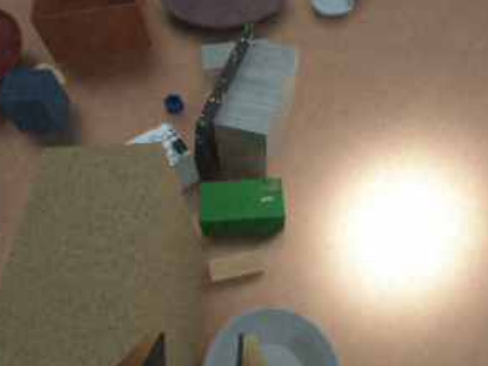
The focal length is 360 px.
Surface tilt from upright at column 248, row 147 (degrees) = 0
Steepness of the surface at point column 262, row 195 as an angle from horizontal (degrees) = 0
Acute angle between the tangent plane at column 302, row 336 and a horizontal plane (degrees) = 48
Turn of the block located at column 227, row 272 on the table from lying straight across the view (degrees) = 11
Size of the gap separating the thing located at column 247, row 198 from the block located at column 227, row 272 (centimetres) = 2.0
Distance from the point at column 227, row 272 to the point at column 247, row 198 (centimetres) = 6.3
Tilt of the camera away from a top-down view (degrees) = 32
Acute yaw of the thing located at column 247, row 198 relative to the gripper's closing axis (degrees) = 4
